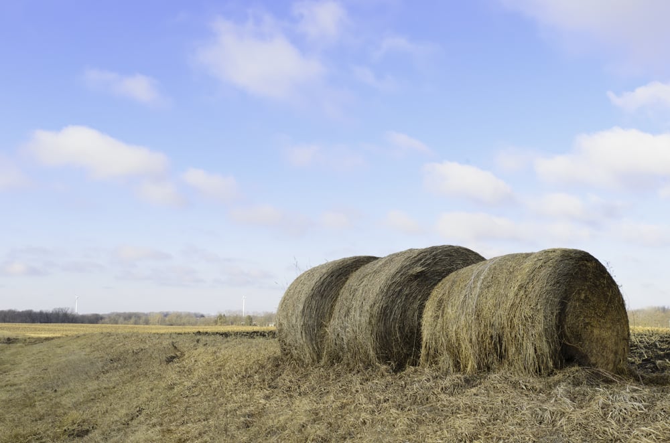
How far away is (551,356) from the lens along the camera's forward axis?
7324mm

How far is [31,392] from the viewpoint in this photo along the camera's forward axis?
1373 centimetres

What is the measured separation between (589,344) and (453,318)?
1.87 m

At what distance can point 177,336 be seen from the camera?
1894cm

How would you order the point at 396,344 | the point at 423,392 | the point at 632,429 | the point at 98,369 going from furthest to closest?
1. the point at 98,369
2. the point at 396,344
3. the point at 423,392
4. the point at 632,429

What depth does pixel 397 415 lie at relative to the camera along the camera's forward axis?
265 inches

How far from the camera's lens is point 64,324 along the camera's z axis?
45.9 m

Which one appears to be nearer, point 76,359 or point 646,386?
point 646,386

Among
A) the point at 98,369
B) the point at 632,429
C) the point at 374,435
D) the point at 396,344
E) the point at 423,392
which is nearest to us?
the point at 632,429

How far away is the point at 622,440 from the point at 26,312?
255ft

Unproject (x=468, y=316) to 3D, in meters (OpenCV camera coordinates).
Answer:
(1.94, 1.38, 8.12)

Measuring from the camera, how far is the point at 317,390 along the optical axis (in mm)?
8859

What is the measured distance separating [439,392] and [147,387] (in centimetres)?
717

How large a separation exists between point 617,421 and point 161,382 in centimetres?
945

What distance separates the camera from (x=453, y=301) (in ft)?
28.1

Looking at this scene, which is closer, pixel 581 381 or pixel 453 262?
pixel 581 381

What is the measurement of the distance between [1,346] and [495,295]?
25.5 m

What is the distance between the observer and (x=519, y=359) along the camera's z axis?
24.6ft

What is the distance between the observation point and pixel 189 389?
10906 millimetres

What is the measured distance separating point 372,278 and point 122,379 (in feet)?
23.2

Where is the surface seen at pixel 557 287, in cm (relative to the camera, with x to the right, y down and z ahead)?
(298, 89, 754)

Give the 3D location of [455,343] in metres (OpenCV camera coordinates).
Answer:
(1.79, 1.81, 8.28)

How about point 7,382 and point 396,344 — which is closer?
point 396,344
